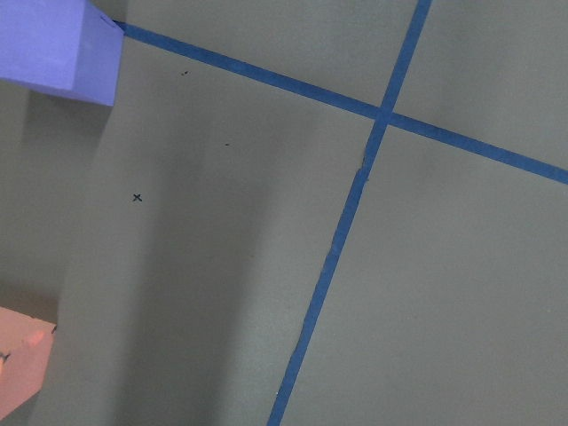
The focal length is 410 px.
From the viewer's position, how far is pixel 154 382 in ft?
1.14

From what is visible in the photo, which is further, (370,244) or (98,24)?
(370,244)

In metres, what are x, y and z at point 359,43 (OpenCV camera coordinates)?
(0.059, -0.130, 0.319)

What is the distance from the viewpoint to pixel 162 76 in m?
0.33

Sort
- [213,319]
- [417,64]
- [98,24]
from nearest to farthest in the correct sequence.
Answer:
[98,24] → [417,64] → [213,319]

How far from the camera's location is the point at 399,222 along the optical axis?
1.079 ft

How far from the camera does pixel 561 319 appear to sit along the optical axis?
33.1cm

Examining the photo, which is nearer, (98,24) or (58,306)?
(98,24)

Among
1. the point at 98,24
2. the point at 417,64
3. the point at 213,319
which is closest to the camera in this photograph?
the point at 98,24

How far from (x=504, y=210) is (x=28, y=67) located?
36.0 centimetres

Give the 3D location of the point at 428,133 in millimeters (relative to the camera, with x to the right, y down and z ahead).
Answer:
(113, -61, 322)

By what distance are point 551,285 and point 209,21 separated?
344 millimetres

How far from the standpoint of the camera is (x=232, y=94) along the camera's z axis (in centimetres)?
32.5

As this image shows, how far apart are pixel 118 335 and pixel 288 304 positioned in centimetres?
14.6

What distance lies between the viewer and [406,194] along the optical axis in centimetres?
32.7

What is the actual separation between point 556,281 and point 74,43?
0.40m

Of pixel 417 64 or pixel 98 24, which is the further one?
pixel 417 64

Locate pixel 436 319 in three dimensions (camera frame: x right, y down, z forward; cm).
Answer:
(12.4, 8.8, 33.4)

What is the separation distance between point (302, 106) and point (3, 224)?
0.27 m

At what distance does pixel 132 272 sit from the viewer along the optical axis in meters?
0.34

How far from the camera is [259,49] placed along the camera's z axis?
32.1 centimetres

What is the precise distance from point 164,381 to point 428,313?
0.745 feet

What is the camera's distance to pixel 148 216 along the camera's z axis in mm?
335
